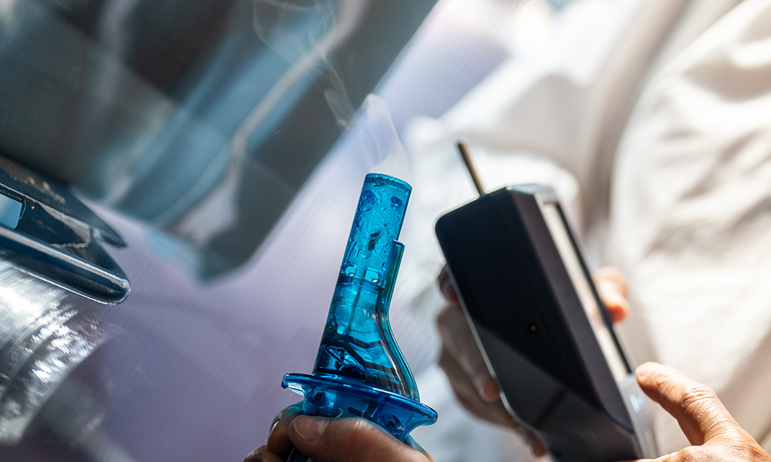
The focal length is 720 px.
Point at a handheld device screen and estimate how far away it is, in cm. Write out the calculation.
Location: (584, 290)
Opposite edges: (546, 202), (621, 379)
Apparent size = √((621 − 546)² + (379 − 202)²) = 192 px
Real size ≈ 13.7 cm
Depth = focal length × real size / apparent size = 720 × 13.7 / 192 = 51.4 cm
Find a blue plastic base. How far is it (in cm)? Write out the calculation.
Location: (358, 403)
Opposite edges: (281, 383), (434, 421)
Apparent size = √((434 − 281)² + (421 − 383)²) = 158 px
Real size ≈ 6.8 cm
Depth = focal length × real size / apparent size = 720 × 6.8 / 158 = 31.0 cm
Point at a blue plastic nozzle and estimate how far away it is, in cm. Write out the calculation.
Location: (365, 324)
Opposite edges: (360, 416), (376, 174)
Apparent size = √((376 − 360)² + (416 − 174)²) = 243 px
Real size ≈ 10.9 cm
Depth = focal length × real size / apparent size = 720 × 10.9 / 243 = 32.3 cm
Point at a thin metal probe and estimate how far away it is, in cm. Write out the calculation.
Location: (470, 165)
Opposite edges: (459, 140), (482, 195)
Apparent size = √((482 − 459)² + (195 − 140)²) = 60 px
Real size ≈ 3.8 cm
Depth = focal length × real size / apparent size = 720 × 3.8 / 60 = 45.6 cm
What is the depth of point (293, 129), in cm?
38.0
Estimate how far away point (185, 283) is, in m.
0.383
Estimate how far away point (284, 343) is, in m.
0.415
